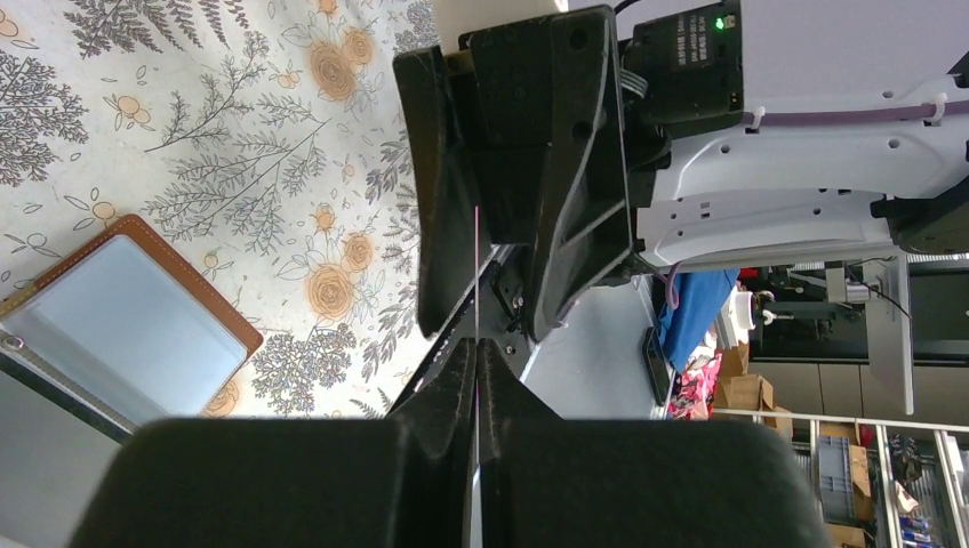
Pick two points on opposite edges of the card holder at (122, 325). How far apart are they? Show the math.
Real span: about 9.9 cm
Opposite edges: (54, 266), (202, 406)
Apparent span = sqrt((202 - 54)^2 + (406 - 266)^2) = 204 px
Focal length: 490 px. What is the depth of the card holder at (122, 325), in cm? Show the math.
Depth = focal length * real span / apparent span = 490 * 9.9 / 204 = 23.8 cm
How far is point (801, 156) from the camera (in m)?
0.307
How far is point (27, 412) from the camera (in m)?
0.213
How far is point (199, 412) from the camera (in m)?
0.273
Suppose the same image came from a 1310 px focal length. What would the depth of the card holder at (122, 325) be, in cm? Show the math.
Depth = focal length * real span / apparent span = 1310 * 9.9 / 204 = 63.6 cm
